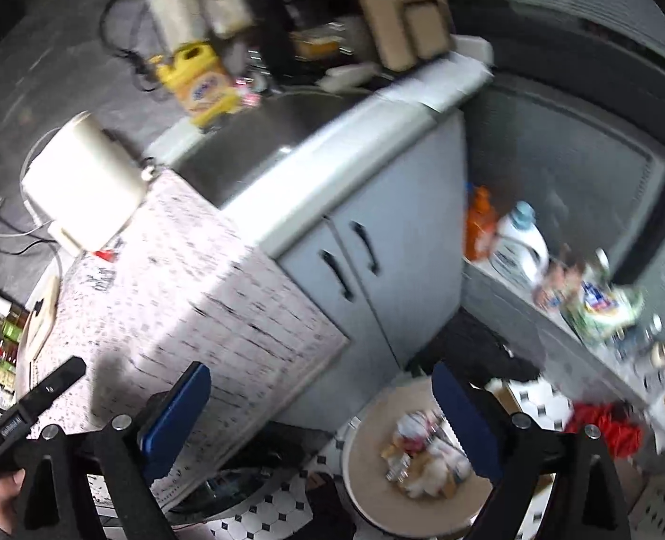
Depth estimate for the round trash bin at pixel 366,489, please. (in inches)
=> 13.8 inches
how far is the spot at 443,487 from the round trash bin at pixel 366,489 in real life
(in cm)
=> 16.9 centimeters
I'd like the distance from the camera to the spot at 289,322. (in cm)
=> 39.3 centimeters
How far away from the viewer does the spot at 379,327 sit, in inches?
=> 25.3 inches
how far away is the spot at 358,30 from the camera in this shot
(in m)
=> 0.349 meters
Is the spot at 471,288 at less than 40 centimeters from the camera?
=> no
